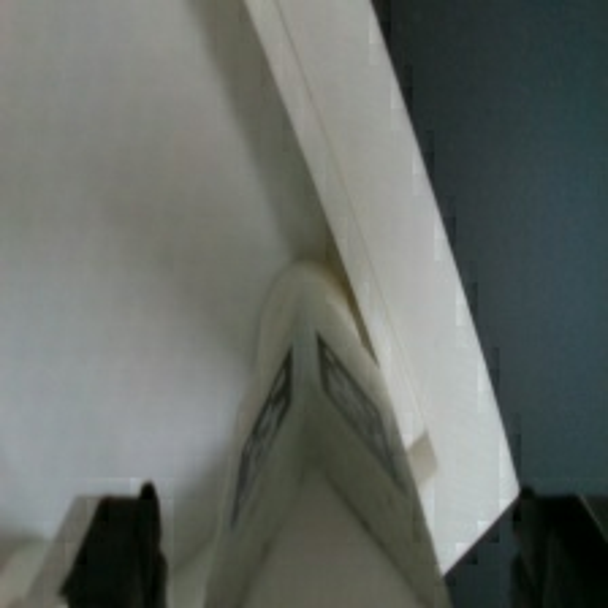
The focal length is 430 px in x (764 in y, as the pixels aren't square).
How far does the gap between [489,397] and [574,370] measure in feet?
0.175

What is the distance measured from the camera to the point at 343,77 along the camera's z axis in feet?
0.373

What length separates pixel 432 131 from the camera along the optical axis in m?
0.144

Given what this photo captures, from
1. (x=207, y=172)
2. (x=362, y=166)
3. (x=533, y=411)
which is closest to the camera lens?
(x=362, y=166)

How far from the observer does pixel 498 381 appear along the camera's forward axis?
15.9 centimetres

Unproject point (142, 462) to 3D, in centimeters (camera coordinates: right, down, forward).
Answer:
(-6.0, 3.3, 15.6)

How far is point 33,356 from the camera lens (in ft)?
0.487

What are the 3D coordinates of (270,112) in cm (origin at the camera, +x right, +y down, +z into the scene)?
(-1.2, -3.4, 13.9)

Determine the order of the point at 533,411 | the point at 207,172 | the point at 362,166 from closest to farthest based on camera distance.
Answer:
the point at 362,166 < the point at 207,172 < the point at 533,411

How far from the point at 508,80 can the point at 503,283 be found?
0.129ft

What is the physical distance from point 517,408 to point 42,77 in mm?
175

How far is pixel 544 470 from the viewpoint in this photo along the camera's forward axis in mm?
166

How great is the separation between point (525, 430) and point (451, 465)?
1.88 inches

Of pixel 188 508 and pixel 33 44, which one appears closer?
pixel 33 44

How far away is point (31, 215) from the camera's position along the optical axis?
14.1 cm

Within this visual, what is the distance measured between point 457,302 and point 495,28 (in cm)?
5.5

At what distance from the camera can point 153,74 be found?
0.444 ft

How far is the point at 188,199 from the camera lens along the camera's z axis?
14.2cm

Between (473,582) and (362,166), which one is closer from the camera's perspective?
(362,166)

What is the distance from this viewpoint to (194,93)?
13.7 centimetres

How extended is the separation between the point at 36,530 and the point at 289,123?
12.5cm

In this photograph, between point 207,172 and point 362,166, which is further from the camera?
point 207,172

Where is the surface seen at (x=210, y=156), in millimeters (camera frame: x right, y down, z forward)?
(-32, -26, 140)
